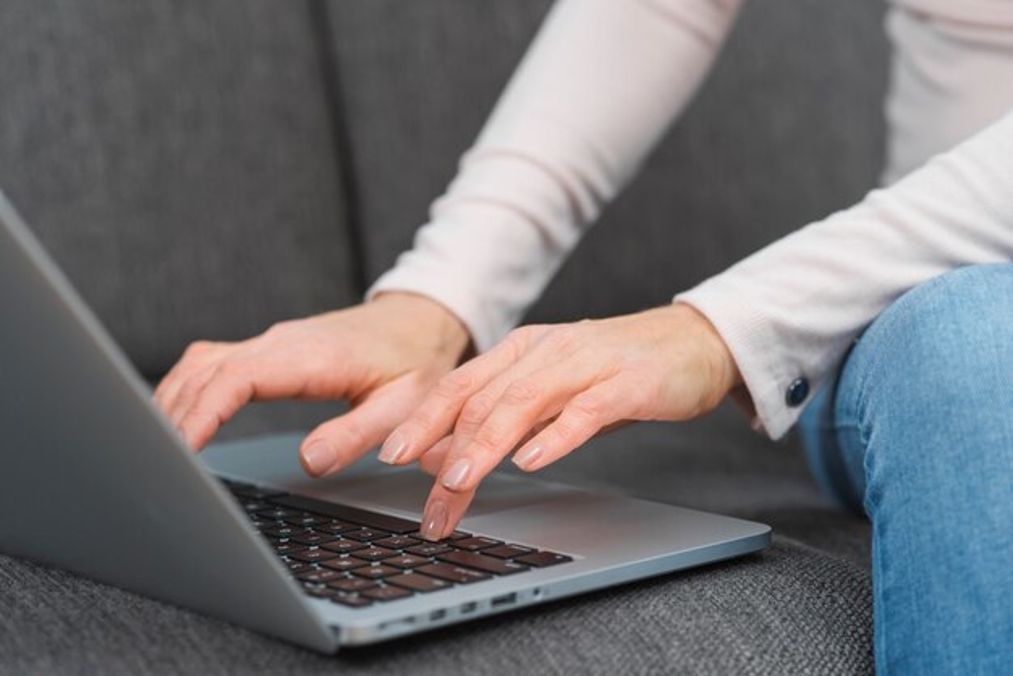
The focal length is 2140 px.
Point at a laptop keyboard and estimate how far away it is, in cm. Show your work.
Location: (374, 550)
Endpoints: (222, 482), (572, 560)
Size in the image = sqrt((572 - 222)**2 + (560 - 482)**2) = 359 px
Real size ~ 16.8 cm
Distance = focal length * real size / size in the image = 2140 * 16.8 / 359 = 100.1 cm
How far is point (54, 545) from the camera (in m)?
1.023
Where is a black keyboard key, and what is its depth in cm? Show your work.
Location: (348, 513)
Endpoints: (271, 500), (418, 528)
Size in the image = sqrt((418 - 271)**2 + (528 - 500)**2) = 150 px
Real size ~ 7.6 cm
Distance = focal length * real size / size in the image = 2140 * 7.6 / 150 = 108.4 cm
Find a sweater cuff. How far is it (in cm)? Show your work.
Location: (754, 356)
Endpoints: (706, 282), (795, 421)
Size in the image = sqrt((795 - 706)**2 + (421 - 282)**2) = 165 px
Real size ~ 8.8 cm
Distance = focal length * real size / size in the image = 2140 * 8.8 / 165 = 114.1 cm
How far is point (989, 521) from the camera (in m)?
0.945
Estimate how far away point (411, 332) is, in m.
1.289
